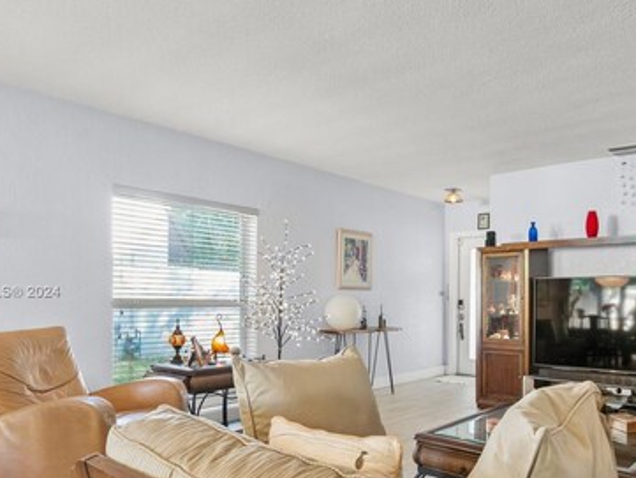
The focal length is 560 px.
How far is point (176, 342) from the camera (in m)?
4.12
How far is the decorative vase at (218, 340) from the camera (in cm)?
422.7
